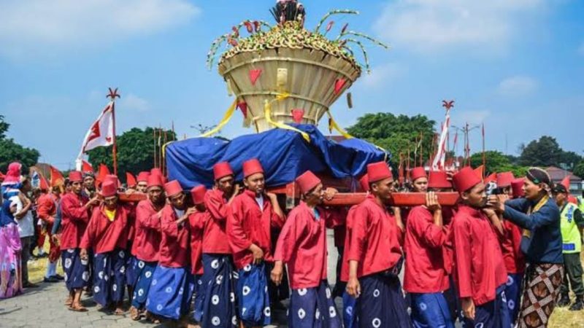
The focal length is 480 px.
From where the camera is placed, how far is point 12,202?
772 centimetres

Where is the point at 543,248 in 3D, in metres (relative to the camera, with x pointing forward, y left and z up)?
(4.38, -2.29, -0.77)

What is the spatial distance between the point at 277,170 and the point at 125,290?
3390 mm

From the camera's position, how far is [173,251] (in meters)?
5.75

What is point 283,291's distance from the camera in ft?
21.4

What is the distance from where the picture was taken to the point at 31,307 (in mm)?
6930

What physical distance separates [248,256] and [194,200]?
3.35 ft

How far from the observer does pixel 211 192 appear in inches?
204

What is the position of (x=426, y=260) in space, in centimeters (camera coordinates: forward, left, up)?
(408, -114, -82)

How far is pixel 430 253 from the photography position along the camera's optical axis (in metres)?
4.10

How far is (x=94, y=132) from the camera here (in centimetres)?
764

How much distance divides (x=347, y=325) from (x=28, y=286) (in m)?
6.25

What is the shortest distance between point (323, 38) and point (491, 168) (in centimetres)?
4191

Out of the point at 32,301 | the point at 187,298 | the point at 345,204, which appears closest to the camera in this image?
the point at 345,204

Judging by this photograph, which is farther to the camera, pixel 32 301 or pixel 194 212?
pixel 32 301

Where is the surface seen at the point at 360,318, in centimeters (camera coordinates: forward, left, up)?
(410, -59, -132)

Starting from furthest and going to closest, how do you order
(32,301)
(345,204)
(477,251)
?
(32,301), (345,204), (477,251)

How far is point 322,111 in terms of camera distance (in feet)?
21.5

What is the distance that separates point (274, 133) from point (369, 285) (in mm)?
2105

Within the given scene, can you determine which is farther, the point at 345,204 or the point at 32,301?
the point at 32,301

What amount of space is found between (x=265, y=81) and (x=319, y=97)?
74 cm

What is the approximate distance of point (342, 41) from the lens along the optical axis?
20.9 ft
